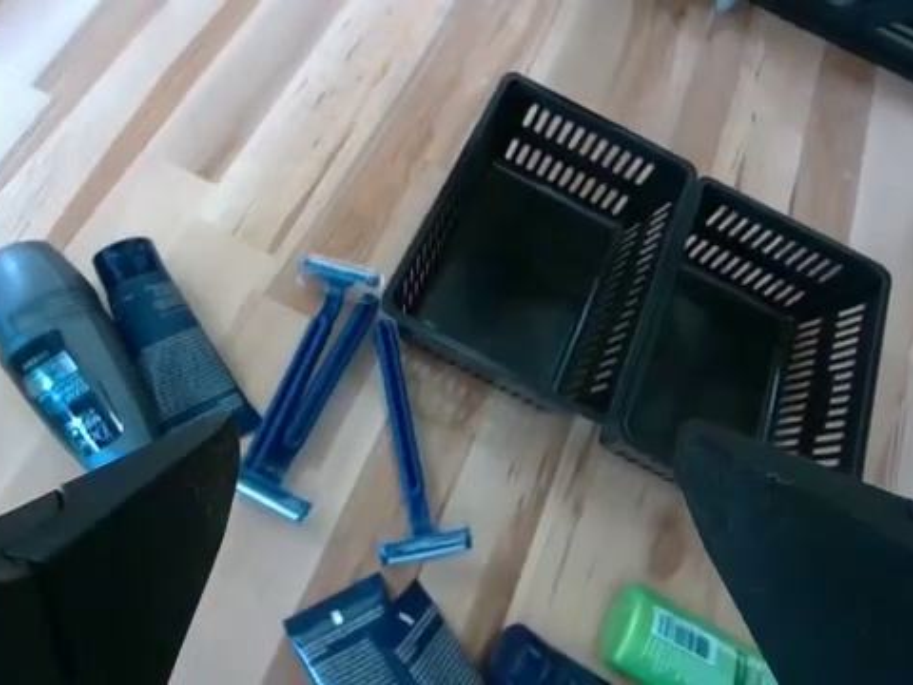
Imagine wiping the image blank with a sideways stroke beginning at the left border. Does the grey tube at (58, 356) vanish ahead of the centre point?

yes

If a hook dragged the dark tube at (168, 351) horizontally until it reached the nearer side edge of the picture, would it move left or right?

left

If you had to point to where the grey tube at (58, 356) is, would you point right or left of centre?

left

